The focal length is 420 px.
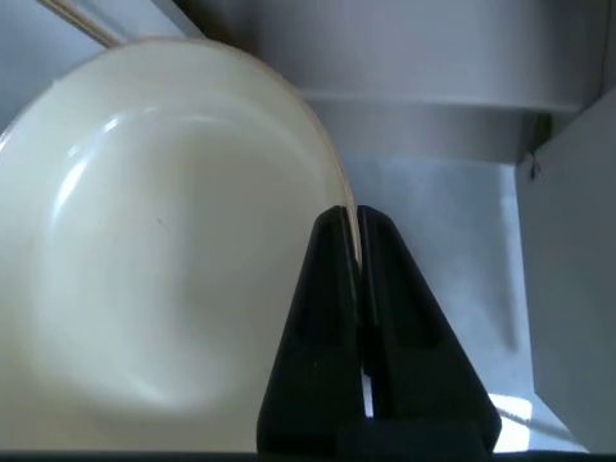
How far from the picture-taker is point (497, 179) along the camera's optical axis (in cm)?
85.4

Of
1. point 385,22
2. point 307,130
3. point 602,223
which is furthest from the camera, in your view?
point 385,22

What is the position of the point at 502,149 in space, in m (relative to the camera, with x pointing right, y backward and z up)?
(0.346, -0.737, 0.146)

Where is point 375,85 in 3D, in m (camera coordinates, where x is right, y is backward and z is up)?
(0.082, -0.509, 0.178)

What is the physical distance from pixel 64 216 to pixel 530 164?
0.630 metres

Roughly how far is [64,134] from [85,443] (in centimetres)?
11.3

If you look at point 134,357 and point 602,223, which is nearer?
point 134,357

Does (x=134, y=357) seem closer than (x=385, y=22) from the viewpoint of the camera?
Yes

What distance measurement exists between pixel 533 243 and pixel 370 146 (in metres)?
0.334

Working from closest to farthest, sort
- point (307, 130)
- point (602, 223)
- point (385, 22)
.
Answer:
point (307, 130), point (602, 223), point (385, 22)

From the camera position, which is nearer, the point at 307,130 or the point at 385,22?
the point at 307,130

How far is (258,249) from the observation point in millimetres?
157

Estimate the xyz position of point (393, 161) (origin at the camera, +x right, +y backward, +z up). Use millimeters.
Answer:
(185, -906, 152)

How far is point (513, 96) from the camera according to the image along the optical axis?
0.464 meters

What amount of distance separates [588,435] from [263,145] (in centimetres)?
49.8

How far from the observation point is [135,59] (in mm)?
149

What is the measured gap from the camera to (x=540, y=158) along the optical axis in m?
0.571

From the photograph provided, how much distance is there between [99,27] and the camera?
32.4 centimetres

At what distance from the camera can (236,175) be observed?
16.1cm

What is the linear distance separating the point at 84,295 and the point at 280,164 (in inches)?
3.74

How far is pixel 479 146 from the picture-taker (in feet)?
2.454

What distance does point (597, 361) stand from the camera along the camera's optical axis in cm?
41.0

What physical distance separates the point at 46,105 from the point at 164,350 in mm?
101
